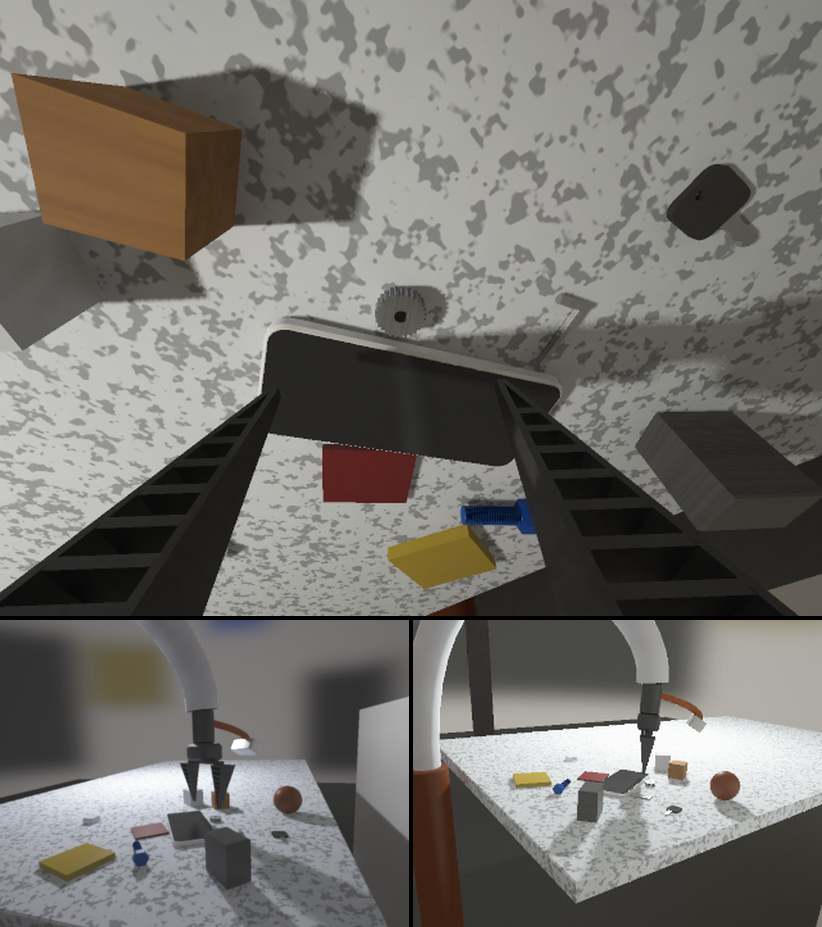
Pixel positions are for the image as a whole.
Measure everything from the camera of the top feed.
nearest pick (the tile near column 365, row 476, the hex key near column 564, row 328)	hex key
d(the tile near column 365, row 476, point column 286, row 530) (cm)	9.5
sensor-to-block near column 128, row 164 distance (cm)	7.9
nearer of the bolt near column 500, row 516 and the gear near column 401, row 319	gear
